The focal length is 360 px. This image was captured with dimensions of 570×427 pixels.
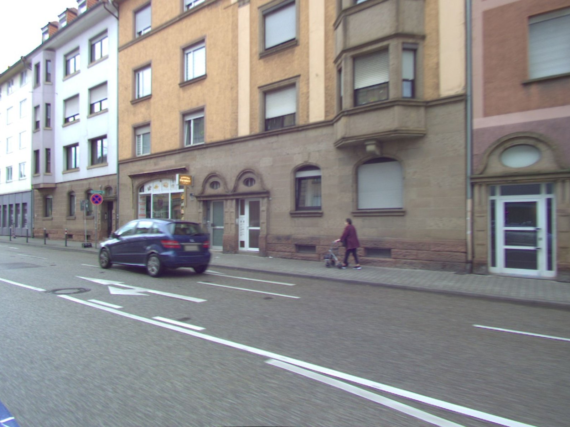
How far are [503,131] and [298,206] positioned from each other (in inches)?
270

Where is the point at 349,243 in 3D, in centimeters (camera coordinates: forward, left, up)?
(1130, -200, -91)

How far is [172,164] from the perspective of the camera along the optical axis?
1771cm

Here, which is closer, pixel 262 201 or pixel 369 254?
pixel 369 254

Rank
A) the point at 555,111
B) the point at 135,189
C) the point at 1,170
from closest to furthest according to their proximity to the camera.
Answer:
the point at 555,111 < the point at 135,189 < the point at 1,170

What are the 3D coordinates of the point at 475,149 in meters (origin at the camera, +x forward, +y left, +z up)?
(10.44, -5.34, 1.77)

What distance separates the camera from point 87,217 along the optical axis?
22193 millimetres

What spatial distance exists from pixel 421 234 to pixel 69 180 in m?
23.1

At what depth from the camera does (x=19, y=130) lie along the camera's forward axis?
29.1 metres

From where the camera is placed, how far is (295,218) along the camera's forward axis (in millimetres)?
13597

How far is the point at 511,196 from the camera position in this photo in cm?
1010

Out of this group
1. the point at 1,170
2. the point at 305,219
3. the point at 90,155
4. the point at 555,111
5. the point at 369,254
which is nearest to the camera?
the point at 555,111

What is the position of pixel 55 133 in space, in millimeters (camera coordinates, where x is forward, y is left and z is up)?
(25105, 16979, 5716)

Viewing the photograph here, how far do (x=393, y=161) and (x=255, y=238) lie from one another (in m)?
7.24

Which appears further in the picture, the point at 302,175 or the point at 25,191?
the point at 25,191

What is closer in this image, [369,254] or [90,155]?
[369,254]

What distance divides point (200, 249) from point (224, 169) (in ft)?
24.6

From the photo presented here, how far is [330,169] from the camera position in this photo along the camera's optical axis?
12818 mm

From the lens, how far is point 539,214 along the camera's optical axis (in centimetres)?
987

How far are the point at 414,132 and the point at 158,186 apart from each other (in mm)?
13105

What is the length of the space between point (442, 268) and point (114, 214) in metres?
17.7

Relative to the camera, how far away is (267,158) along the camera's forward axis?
47.1ft

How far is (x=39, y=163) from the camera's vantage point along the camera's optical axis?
87.0 ft
